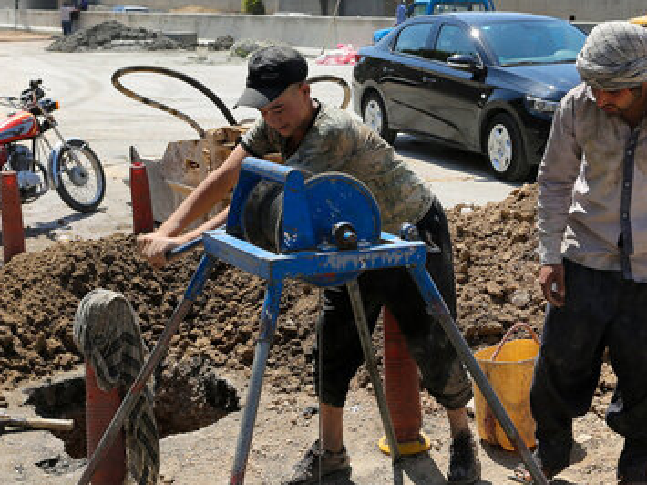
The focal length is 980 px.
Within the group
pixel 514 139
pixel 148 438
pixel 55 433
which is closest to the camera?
pixel 148 438

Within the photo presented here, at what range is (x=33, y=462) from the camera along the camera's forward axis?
4.46 meters

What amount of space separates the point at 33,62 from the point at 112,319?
91.1 ft

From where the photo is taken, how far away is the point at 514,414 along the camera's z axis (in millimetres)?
4342

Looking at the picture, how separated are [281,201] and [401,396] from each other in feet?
5.09

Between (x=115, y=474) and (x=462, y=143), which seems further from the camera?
(x=462, y=143)

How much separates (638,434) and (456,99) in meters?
7.56

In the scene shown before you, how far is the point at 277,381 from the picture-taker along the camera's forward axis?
5.43 metres

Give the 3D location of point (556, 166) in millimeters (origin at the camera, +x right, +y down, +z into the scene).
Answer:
(886, -288, 3683)

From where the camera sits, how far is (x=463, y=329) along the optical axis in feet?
18.6

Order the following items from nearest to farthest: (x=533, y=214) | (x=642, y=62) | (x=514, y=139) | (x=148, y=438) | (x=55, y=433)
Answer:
1. (x=642, y=62)
2. (x=148, y=438)
3. (x=55, y=433)
4. (x=533, y=214)
5. (x=514, y=139)

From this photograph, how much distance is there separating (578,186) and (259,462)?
191 cm

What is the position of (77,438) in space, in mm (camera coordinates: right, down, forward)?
(-1259, 1002, 5103)

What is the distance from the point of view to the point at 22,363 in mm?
5577

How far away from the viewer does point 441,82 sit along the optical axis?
11.2 meters

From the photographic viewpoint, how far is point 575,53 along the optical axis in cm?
1083

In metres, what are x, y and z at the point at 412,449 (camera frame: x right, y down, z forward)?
(0.40, 0.93, 4.44)

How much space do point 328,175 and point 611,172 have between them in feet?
3.78

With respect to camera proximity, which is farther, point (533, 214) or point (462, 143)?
point (462, 143)

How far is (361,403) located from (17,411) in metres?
1.77

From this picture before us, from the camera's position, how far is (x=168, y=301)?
21.0 feet

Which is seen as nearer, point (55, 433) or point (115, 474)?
point (115, 474)

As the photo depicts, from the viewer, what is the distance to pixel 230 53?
32016 mm
